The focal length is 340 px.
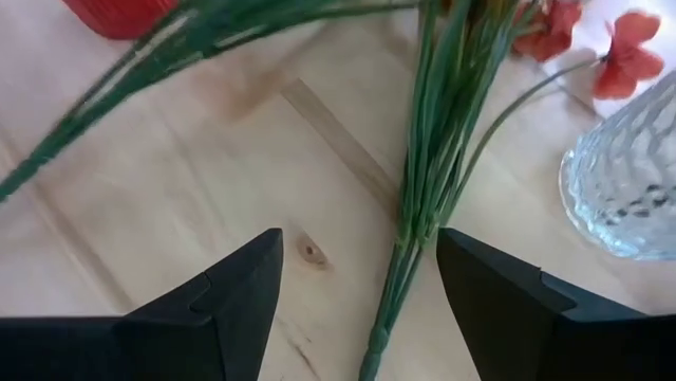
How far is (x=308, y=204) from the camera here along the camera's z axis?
15.2cm

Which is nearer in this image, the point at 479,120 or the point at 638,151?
the point at 638,151

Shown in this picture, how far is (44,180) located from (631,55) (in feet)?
0.90

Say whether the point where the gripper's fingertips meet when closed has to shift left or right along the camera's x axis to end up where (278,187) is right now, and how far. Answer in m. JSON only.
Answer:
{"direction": "left", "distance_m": 0.037}

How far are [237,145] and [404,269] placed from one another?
0.302ft

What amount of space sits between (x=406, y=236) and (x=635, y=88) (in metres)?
0.13

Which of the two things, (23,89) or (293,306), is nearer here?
(293,306)

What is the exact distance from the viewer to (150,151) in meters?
0.16

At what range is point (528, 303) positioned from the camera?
0.215ft

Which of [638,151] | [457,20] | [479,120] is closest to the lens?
[638,151]

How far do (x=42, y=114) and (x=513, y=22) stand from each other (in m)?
0.22

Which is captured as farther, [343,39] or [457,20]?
[343,39]

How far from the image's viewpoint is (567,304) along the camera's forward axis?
0.06 m

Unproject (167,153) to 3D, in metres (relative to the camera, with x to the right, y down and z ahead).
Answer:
(-0.077, -0.015, 0.156)

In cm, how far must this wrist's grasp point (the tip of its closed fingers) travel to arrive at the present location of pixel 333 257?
4.1

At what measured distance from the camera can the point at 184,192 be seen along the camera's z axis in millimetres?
152

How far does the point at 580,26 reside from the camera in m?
0.18

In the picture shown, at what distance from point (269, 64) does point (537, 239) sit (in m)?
0.15

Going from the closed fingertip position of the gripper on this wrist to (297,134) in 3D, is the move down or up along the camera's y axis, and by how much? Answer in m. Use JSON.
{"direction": "up", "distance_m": 0.043}

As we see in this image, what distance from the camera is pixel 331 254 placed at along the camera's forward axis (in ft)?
0.48

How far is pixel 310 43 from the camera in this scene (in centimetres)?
17.3

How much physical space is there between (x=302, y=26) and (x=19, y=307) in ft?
0.57

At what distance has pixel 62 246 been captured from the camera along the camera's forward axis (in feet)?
0.47

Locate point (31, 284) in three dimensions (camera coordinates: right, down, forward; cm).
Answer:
(-12.5, 3.9, 13.9)

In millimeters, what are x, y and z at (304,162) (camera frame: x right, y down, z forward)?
(-15, -12, 157)

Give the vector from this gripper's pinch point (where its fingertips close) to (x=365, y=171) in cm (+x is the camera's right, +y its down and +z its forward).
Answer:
(0.3, -2.6, 4.8)

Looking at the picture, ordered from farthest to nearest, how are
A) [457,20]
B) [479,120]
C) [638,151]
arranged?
1. [479,120]
2. [457,20]
3. [638,151]
